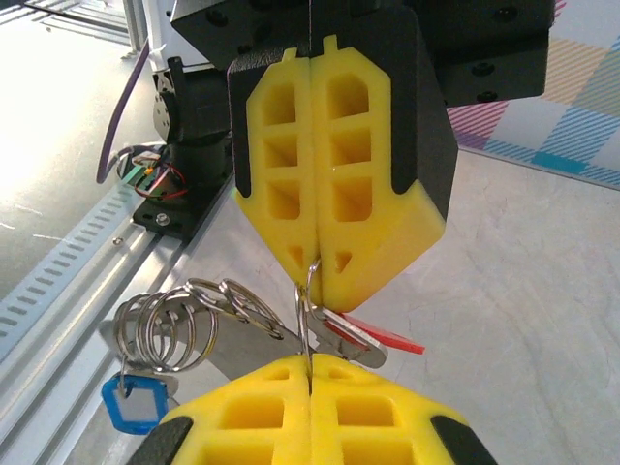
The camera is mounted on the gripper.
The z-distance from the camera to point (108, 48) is 67.3 centimetres.
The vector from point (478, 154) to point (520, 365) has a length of 35.9 centimetres.
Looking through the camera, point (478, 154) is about 60.2 centimetres away.
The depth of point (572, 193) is 56.4 centimetres.
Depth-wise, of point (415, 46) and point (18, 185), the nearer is point (415, 46).
